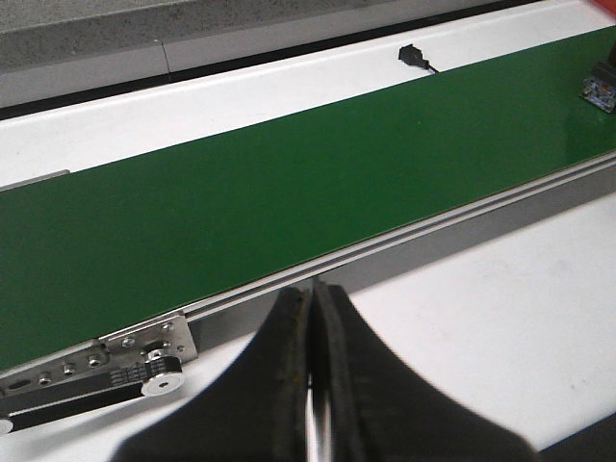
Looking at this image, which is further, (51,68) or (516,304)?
(51,68)

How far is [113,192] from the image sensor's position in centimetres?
36.3

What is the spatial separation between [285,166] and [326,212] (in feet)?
0.190

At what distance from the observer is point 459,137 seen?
1.310 ft

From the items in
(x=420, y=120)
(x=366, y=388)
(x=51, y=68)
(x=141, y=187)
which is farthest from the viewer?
(x=51, y=68)

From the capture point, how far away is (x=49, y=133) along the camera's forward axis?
50.2 centimetres

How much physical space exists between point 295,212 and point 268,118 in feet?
0.661

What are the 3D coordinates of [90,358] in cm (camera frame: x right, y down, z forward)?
(-13.2, 9.0, 28.9)

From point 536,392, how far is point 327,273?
17.4cm

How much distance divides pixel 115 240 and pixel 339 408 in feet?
0.973

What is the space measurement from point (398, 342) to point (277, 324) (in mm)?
281

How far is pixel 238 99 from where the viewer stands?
0.540 metres

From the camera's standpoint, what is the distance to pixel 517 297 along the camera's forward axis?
38.1 centimetres

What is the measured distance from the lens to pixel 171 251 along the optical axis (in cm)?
32.8

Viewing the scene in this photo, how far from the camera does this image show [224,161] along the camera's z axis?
38.3 cm

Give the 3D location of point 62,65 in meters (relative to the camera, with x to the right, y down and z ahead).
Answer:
(-0.259, -0.151, 0.500)

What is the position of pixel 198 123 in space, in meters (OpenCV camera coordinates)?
(-0.119, -0.093, 0.513)

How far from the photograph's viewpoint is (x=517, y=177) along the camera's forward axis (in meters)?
0.370

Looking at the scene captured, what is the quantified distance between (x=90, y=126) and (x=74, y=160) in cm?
5.0

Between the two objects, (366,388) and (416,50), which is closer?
(366,388)

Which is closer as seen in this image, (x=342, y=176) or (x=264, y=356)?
(x=264, y=356)

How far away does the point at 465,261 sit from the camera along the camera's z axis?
0.403 m

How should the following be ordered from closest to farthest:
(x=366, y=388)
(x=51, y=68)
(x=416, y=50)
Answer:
(x=366, y=388), (x=51, y=68), (x=416, y=50)
